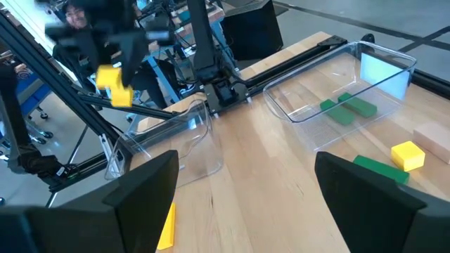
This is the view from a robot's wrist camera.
tool tip to the green block at column 392, row 171, in tool frame
Give it in cm.
right 24.8 cm, down 13.2 cm, forward 19.8 cm
How should I move — left/right, up/down — so the gripper aims at the yellow block at column 108, row 73 (cm)?
left 17.4 cm, up 1.1 cm
What is the depth gap between the gripper fingertips and the yellow block at column 108, row 73, along the approach direction only (cm)?
~22.7 cm
Please tell me the depth of the yellow cube at column 406, row 154 as seen from the camera. Give it in cm.
~33.7 cm
